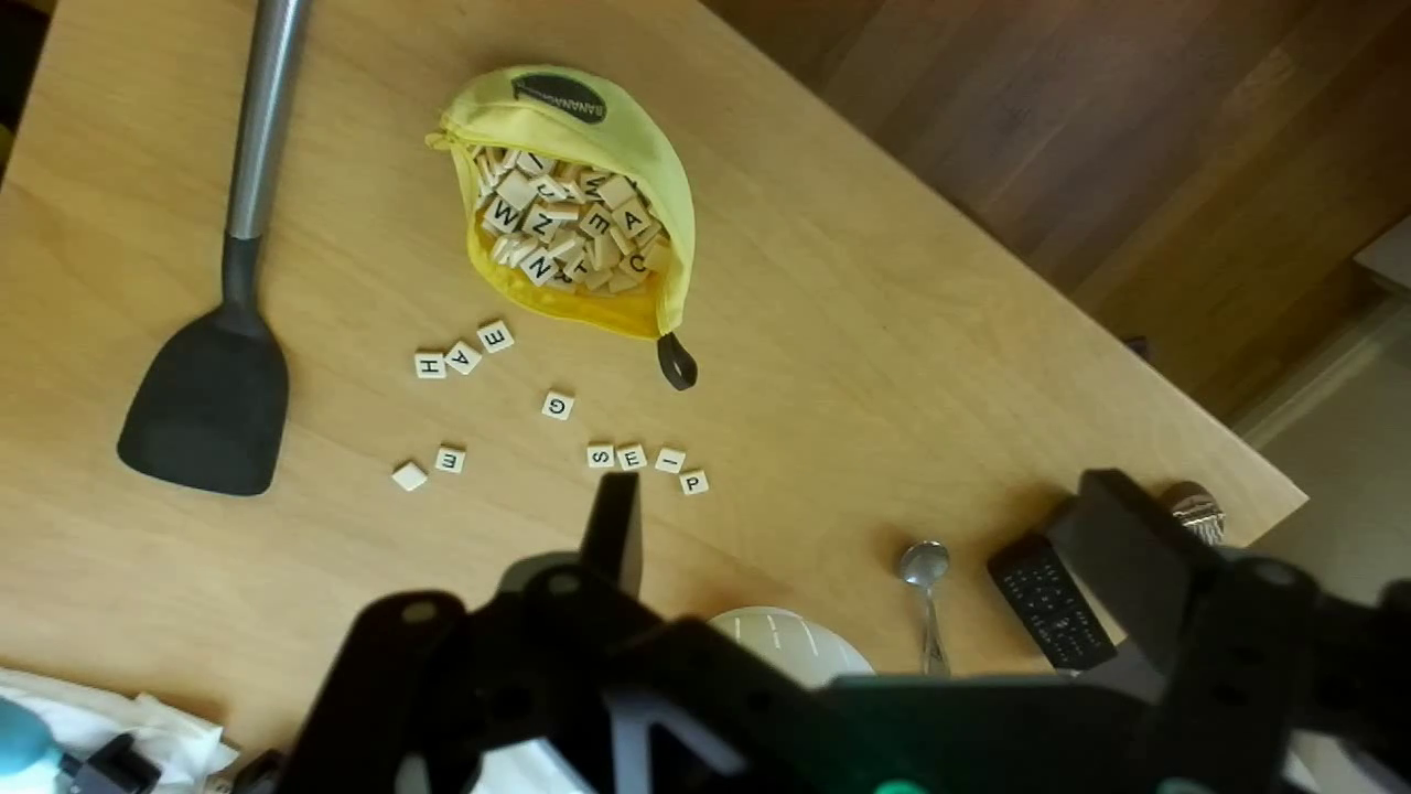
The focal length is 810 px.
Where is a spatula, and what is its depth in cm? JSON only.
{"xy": [206, 403], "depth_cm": 53.1}
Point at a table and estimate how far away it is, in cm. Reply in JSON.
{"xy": [882, 365], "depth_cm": 57.8}
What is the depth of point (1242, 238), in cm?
143.3
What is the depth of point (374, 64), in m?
0.458
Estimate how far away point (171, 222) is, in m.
0.496
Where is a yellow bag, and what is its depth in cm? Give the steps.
Pixel: (648, 150)
Opposite edges: (437, 127), (694, 259)
Size in the image = √((694 − 437)² + (259 − 127)²) = 289 px
True size ≈ 15.6 cm
Distance = focal length × true size / size in the image = 810 × 15.6 / 289 = 43.7 cm
